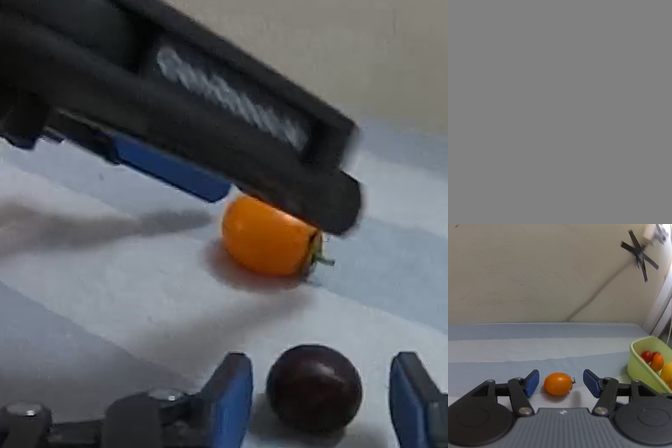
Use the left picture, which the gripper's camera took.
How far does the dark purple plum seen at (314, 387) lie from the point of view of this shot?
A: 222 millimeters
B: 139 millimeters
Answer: B
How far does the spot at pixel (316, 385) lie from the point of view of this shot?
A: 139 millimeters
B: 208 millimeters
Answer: A
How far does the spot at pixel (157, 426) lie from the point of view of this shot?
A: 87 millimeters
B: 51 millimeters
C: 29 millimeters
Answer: A
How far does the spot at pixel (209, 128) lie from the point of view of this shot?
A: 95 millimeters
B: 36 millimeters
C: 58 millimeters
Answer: A
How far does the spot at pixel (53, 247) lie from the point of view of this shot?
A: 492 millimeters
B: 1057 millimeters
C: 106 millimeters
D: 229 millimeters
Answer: D
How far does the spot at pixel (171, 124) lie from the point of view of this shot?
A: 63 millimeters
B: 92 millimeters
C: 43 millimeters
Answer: B
